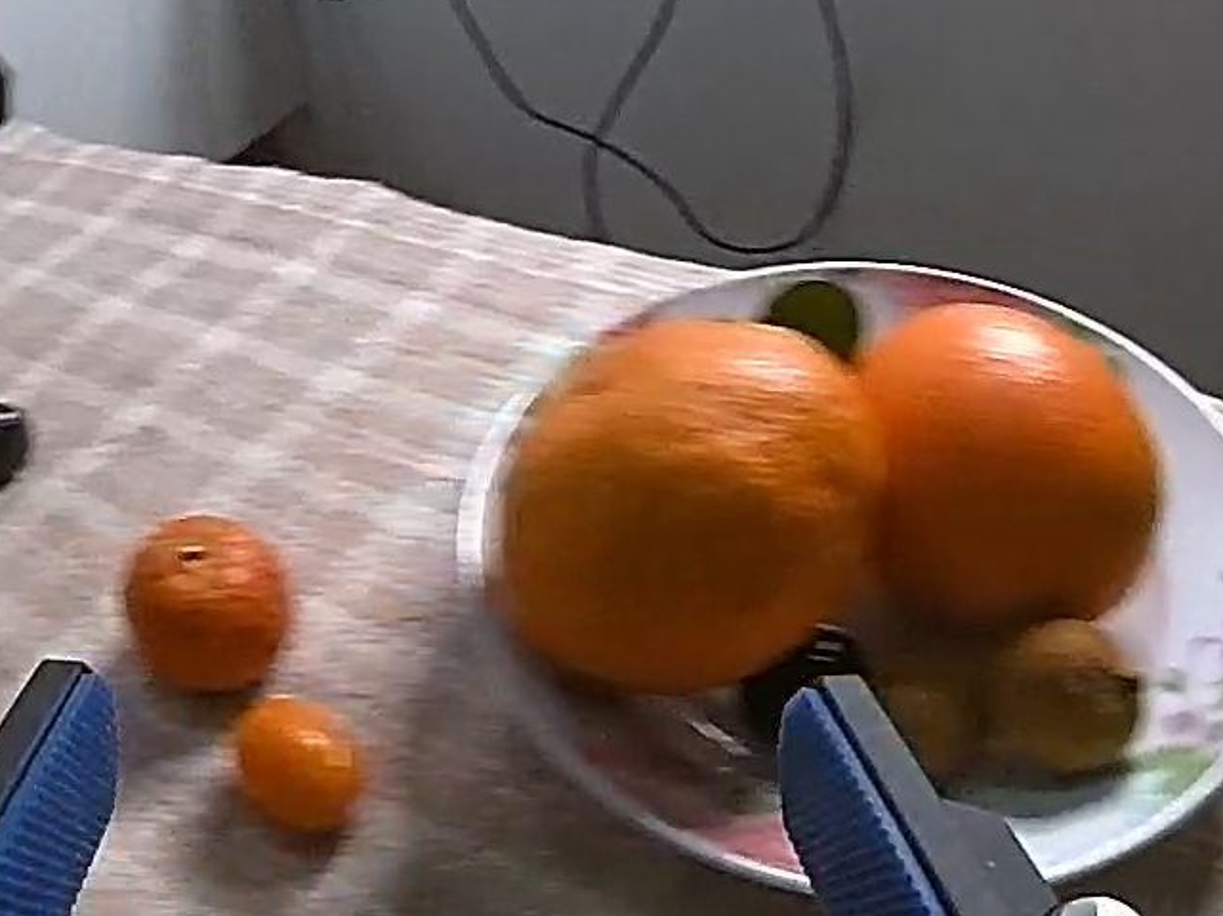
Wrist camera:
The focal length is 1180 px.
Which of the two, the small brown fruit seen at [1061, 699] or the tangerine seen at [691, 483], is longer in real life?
the tangerine

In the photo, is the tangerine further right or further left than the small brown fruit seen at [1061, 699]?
left

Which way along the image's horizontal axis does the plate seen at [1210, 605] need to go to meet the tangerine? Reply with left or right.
left

